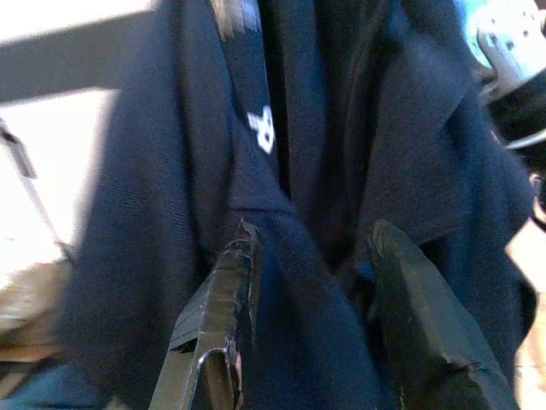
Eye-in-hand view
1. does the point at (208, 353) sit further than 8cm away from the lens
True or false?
False.
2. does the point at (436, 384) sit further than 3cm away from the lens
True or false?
True.
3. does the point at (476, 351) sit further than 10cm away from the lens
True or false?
False.
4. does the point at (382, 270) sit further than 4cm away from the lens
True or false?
True.
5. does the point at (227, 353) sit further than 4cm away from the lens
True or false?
True.
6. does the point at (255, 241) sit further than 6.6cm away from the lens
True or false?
True.
